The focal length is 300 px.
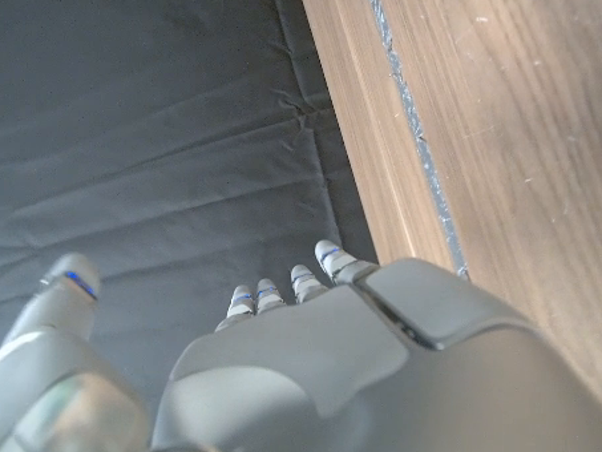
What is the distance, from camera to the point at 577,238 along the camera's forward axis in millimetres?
156

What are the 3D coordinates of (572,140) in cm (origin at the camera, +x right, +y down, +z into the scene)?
(11.5, -3.4, 14.6)

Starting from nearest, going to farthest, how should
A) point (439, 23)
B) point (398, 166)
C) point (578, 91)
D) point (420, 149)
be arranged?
point (578, 91) < point (439, 23) < point (420, 149) < point (398, 166)

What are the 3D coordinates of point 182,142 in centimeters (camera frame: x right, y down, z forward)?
(-22.9, -14.7, 55.2)

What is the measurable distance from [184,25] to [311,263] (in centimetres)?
49.6

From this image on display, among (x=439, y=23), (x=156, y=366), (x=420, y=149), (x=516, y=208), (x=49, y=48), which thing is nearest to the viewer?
(x=516, y=208)

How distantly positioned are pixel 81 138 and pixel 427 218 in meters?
0.633

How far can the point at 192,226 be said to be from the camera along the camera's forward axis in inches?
21.13

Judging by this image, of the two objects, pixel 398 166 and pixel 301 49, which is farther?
pixel 301 49

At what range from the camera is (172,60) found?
56.7 centimetres

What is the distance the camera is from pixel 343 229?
1.756 feet

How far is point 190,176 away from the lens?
0.546 m

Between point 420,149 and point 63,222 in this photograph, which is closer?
point 420,149

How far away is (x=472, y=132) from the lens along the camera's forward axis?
20.7 cm

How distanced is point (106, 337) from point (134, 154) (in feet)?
1.067

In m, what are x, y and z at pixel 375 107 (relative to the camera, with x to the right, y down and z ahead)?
(0.082, -0.125, 0.359)

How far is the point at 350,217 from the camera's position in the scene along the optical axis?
21.17 inches

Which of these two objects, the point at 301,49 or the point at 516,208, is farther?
the point at 301,49

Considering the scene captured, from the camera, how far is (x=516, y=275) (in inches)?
8.00

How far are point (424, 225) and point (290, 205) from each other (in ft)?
0.890

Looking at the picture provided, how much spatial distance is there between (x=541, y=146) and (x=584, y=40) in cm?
4.3

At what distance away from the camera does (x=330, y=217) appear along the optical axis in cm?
53.9

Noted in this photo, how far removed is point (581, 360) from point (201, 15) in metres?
0.692
